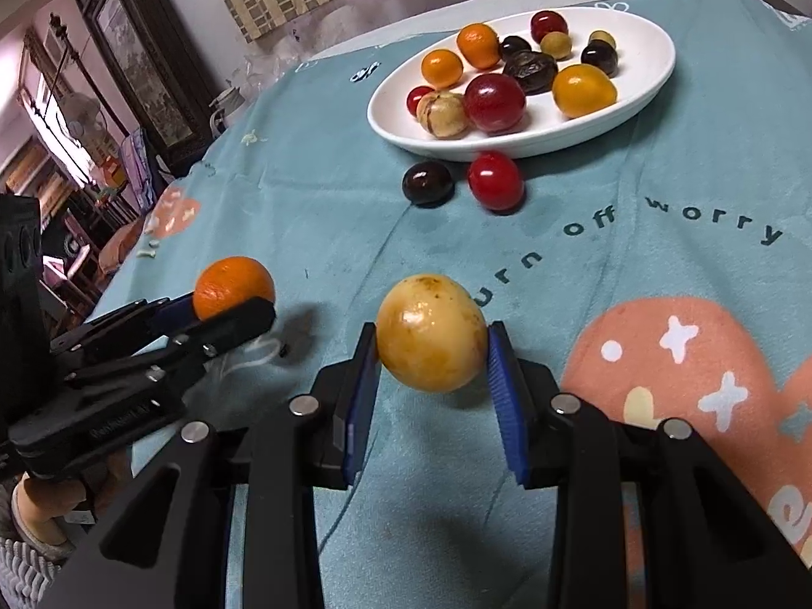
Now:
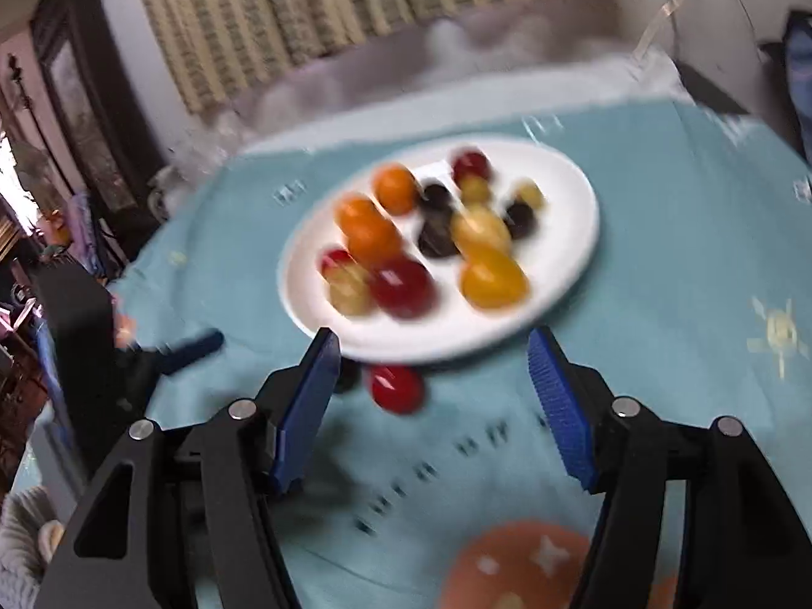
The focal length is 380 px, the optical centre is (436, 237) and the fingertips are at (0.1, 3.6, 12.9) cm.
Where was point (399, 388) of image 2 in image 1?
[502, 173]
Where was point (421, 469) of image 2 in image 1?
[527, 258]
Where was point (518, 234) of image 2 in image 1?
[601, 66]
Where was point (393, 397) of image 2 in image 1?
[496, 183]
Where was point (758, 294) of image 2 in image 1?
out of view
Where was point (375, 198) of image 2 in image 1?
[457, 50]
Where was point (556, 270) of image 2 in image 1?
[642, 85]
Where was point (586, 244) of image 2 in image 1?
[668, 68]
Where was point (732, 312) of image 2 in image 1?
[808, 126]
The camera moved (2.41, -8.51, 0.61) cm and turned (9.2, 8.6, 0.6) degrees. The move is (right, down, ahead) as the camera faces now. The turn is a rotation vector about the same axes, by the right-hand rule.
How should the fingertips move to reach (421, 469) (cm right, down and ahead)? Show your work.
Same point in image 1: (527, 258)
Lens distortion: too large to triangulate
Depth ≈ 17.4 cm
Right of the camera ≈ -0.8 cm
Down from the camera ≈ 12.3 cm
From the fingertips = (right, down, depth) - fingertips = (-0.8, 12.3, 17.4) - (0.1, 3.6, 12.9) = (-0.9, 8.7, 4.5) cm
Is that point where the fingertips would close? no
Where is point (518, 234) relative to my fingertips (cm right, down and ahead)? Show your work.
Same point in image 1: (601, 66)
Lens distortion: too large to triangulate
Depth ≈ 27.3 cm
Right of the camera = (x - centre x) × depth / focal length = (518 - 436) × 27.3 / 380 = 5.9 cm
Down from the camera = (y - centre y) × depth / focal length = (234 - 237) × 27.3 / 380 = -0.2 cm
From the fingertips = (right, down, depth) - fingertips = (5.9, -0.2, 27.3) - (0.1, 3.6, 12.9) = (5.8, -3.8, 14.4) cm
Is that point where the fingertips would close? no
